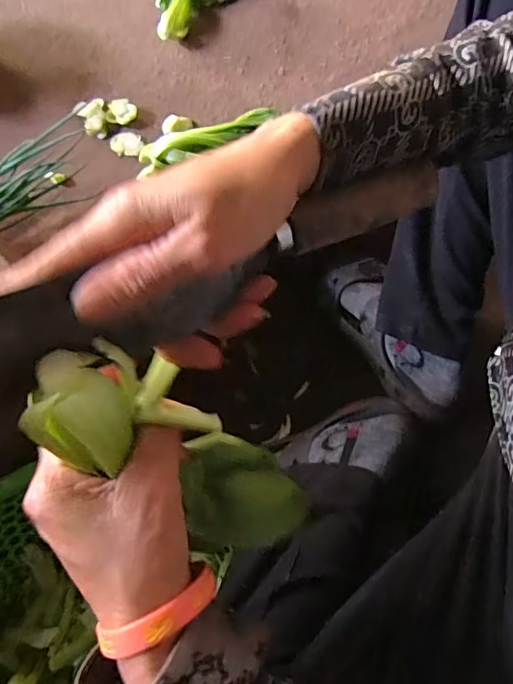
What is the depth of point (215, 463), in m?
0.240
